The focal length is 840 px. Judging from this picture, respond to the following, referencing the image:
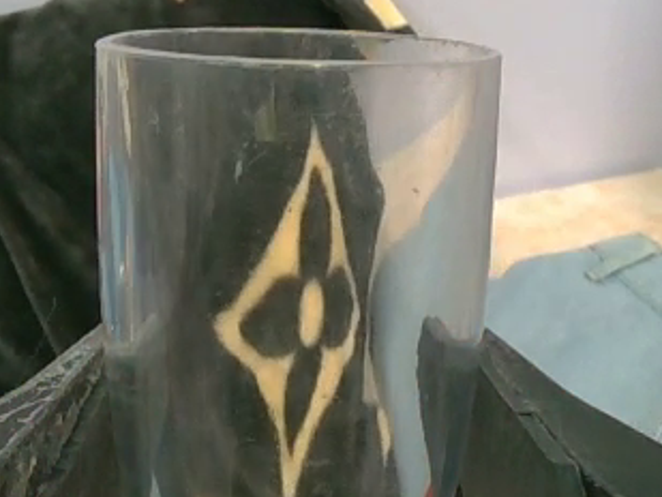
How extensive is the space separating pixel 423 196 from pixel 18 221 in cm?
37.8

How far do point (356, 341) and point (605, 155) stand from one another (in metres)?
0.663

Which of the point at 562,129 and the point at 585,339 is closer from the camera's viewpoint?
the point at 585,339

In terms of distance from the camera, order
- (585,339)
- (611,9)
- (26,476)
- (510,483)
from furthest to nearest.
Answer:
(611,9) → (585,339) → (510,483) → (26,476)

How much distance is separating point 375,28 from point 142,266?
0.468 metres

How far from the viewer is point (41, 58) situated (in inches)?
18.84

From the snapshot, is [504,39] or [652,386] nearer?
[652,386]

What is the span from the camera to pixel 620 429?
9.8 cm

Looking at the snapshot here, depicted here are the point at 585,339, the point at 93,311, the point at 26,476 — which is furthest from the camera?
the point at 585,339

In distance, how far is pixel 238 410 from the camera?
0.101m

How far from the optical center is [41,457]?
0.091m

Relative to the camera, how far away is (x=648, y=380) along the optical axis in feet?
1.636

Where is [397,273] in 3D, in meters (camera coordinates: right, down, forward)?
(0.008, 0.003, 0.099)

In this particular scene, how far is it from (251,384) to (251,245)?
18mm

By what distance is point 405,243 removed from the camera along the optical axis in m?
0.099

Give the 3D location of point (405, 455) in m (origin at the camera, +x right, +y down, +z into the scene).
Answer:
(0.010, 0.027, 0.110)

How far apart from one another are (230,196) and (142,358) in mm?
27

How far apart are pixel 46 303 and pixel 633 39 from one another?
48.2 cm

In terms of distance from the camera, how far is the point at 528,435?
9.9 cm

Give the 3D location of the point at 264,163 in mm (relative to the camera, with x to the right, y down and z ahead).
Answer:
(-7, -9, 90)

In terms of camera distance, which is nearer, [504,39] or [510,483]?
[510,483]

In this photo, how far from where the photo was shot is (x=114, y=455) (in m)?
0.121

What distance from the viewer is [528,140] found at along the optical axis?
69.8cm
